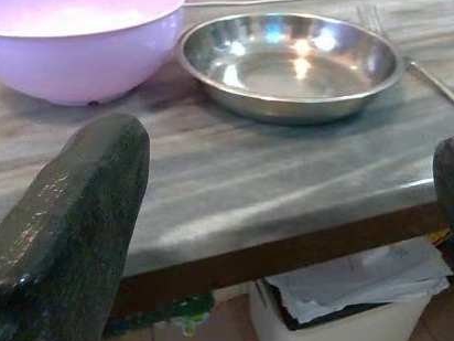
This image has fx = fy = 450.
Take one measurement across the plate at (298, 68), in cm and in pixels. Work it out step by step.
Actual span ≈ 14.4 cm
Endpoints: (185, 68), (404, 68)
Span in the image = 404 - 185 = 219 px
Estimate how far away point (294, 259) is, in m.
0.24
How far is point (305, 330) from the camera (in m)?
0.73
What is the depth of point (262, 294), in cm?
75.4
